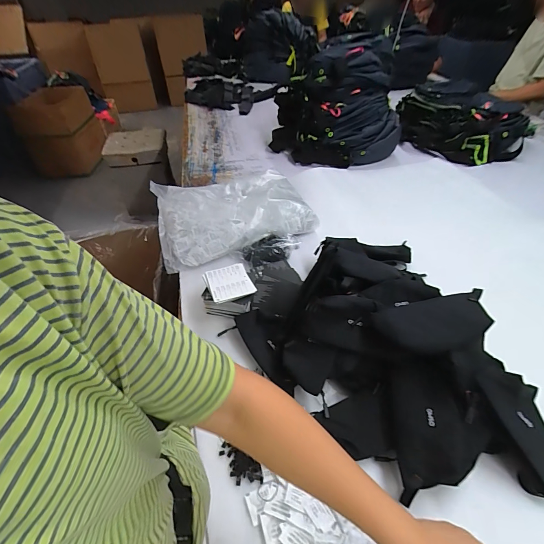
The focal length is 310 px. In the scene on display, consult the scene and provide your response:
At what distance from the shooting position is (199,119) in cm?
175.9

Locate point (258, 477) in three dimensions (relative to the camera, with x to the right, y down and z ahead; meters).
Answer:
(-0.022, 0.326, 0.496)

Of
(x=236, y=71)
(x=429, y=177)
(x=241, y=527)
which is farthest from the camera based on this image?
(x=236, y=71)

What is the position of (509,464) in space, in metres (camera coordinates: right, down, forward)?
(0.381, 0.309, 0.502)

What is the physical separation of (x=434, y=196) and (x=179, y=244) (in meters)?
0.98

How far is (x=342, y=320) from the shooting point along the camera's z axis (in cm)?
59.1

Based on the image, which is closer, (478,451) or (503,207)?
(478,451)

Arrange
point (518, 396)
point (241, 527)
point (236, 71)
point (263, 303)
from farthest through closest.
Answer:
1. point (236, 71)
2. point (263, 303)
3. point (518, 396)
4. point (241, 527)

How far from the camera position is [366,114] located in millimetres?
1315

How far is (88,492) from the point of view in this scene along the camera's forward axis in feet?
0.66

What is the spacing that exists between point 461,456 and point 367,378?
0.17 m

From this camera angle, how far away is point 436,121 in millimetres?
1463

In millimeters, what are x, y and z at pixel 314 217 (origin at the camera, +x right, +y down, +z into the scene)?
(130, -167, 950)

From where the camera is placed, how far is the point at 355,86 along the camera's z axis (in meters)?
1.41

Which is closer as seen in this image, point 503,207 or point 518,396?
point 518,396

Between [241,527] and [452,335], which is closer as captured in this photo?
[241,527]

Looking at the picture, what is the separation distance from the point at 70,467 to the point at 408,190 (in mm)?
1311

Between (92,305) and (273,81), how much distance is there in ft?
9.28

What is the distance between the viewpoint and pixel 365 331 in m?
0.57

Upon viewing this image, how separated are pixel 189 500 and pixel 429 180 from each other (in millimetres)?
1334

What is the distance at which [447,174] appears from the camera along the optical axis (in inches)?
51.50

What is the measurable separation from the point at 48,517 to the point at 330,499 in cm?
23.9

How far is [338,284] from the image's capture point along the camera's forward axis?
646 mm
